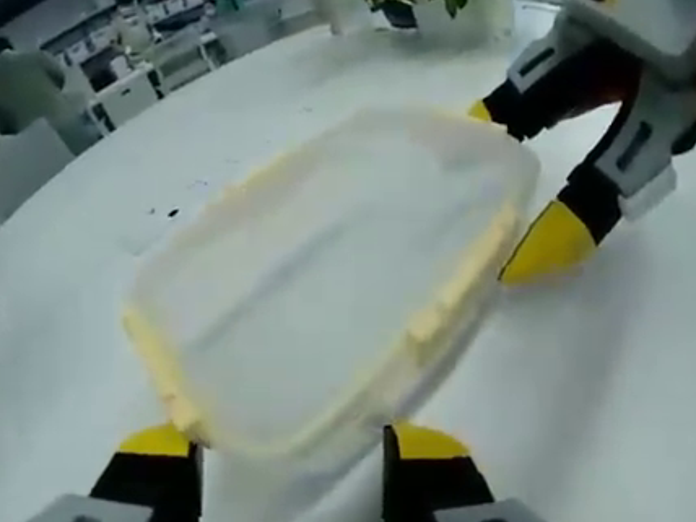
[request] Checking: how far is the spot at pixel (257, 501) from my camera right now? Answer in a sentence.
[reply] From where the picture was taken, the spot at pixel (257, 501) is about 120 mm away.
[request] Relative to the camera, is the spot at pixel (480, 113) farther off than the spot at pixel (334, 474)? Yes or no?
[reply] Yes
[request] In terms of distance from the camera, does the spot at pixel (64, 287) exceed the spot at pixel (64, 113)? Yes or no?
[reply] No
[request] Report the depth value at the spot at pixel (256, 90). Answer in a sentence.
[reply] The distance between the camera and the spot at pixel (256, 90) comes out to 519 mm.
